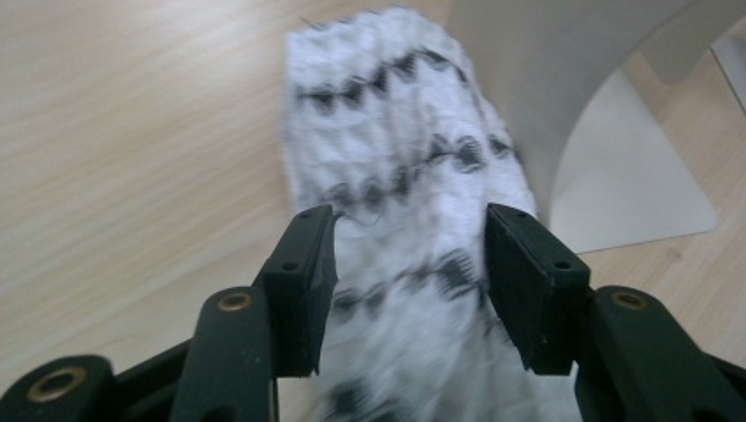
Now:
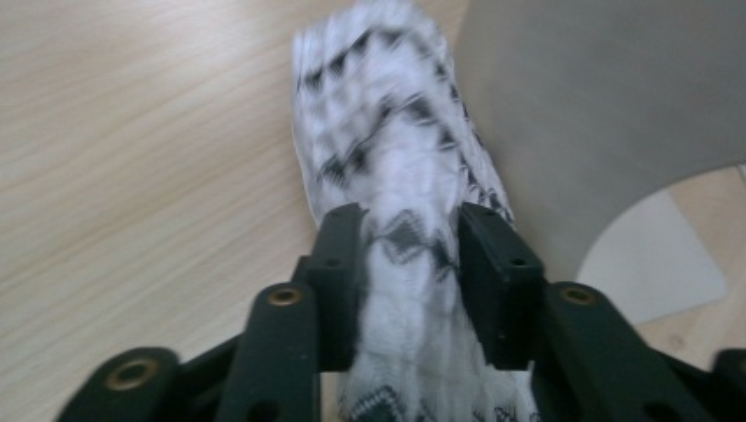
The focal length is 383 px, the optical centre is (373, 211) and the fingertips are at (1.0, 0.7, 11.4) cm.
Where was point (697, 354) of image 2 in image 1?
[694, 266]
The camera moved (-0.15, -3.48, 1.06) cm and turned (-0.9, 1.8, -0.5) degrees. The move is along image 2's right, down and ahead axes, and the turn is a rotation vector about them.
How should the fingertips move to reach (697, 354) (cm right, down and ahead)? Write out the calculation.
In image 1: (694, 266)
Lens distortion: small
With the camera's turn undone = (694, 266) rotated by (0.9, -1.8, 0.5) degrees = (673, 261)
Parallax in y = 261 − 354 = -93 px
Pixels from centre = 261 − 211 = 50 px
Depth = (focal length × move down − pixels from centre × move ahead) / parallax = (383 × (-3.48) − 50 × 1.06) / (-93) = (-1332.84 − 53) / (-93) = -1385.84 / (-93) = 14.9 cm
Right of the camera ≈ 12.8 cm
Down from the camera ≈ 5.6 cm
Offset = (right, down, depth) − fingertips = (12.8, 5.6, 14.9) − (1.0, 0.7, 11.4) = (11.8, 4.9, 3.5) cm
Is that point where the fingertips would close? no
